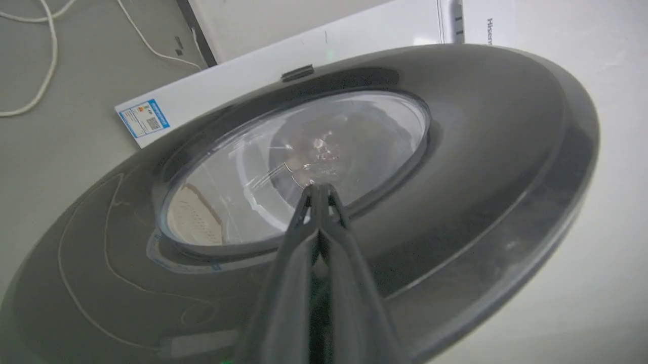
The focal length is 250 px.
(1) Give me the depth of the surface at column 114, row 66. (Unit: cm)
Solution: 59.0 cm.
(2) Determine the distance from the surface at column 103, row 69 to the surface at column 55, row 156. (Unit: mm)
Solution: 263 mm.
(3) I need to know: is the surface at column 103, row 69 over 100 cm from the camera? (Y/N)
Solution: N.
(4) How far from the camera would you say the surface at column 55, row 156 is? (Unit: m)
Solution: 0.439 m.
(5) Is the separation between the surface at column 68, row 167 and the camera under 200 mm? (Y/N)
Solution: N.
